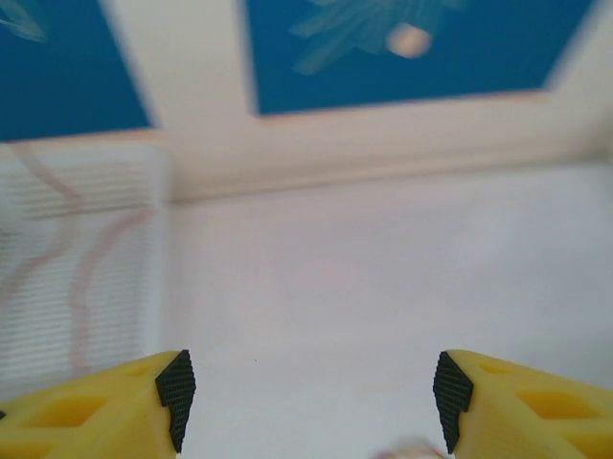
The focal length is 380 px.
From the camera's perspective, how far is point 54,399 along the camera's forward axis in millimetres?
68

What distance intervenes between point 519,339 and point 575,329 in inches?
2.92

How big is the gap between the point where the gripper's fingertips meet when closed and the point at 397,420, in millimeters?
363

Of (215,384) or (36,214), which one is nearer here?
(215,384)

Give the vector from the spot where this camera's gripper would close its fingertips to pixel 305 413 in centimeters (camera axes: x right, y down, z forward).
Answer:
(-0.4, 16.4, 31.0)

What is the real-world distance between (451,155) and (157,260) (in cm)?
46.5

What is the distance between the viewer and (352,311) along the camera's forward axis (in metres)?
0.468

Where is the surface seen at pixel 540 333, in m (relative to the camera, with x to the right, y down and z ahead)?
(0.284, 0.127, 0.453)

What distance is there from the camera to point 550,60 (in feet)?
1.542

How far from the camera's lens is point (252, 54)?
410 mm

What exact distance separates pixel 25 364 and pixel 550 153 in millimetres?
800

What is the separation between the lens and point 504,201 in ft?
1.855

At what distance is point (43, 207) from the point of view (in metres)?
0.519

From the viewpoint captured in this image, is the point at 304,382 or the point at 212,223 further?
the point at 212,223

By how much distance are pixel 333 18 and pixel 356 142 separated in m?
0.184

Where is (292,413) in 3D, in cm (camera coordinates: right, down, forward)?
(-1.6, 19.9, 40.3)

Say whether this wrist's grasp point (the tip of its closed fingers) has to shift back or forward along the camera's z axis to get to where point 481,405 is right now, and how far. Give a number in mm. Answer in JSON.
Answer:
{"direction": "back", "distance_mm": 23}

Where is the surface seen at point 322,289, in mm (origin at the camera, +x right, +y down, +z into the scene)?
(19, 77, 484)

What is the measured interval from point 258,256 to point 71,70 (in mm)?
299

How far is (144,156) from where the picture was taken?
0.484 meters

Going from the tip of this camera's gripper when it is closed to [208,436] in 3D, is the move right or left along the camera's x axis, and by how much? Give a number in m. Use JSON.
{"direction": "left", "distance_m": 0.105}

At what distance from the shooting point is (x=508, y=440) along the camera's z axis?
61mm

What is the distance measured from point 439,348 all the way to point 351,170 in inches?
11.38

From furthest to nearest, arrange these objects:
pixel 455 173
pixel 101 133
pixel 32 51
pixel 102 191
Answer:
pixel 455 173, pixel 102 191, pixel 101 133, pixel 32 51

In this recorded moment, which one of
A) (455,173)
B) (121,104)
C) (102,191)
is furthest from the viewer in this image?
(455,173)

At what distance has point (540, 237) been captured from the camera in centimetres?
53.0

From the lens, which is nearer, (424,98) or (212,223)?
(424,98)
